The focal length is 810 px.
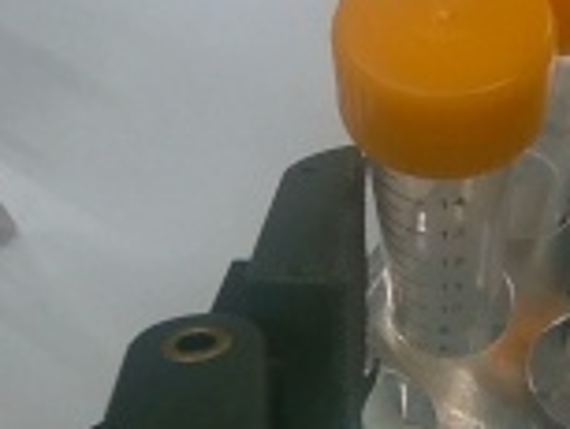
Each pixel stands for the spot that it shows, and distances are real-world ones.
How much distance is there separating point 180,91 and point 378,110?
18.1 centimetres

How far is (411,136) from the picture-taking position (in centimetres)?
7.2

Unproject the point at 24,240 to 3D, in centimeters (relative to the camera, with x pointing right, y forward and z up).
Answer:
(-6.6, 22.3, -0.7)

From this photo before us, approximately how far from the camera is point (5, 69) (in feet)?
0.846

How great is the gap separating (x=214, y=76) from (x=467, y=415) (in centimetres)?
16.2

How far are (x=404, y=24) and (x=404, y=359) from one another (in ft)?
0.175

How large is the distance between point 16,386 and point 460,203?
157mm

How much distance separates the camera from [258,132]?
0.236 m

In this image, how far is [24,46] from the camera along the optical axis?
0.263 meters

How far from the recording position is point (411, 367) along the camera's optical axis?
0.361 ft

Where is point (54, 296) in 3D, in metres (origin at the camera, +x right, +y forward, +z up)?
(-0.056, 0.214, -0.021)

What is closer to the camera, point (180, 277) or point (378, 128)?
point (378, 128)

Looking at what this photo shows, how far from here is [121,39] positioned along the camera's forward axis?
0.261 m

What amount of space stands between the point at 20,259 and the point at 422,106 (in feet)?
0.563

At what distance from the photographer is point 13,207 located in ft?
0.754

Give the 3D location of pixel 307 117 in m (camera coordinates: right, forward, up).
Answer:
(0.008, 0.238, 0.028)

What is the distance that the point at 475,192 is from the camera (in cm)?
7.0

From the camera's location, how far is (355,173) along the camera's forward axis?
0.314 feet
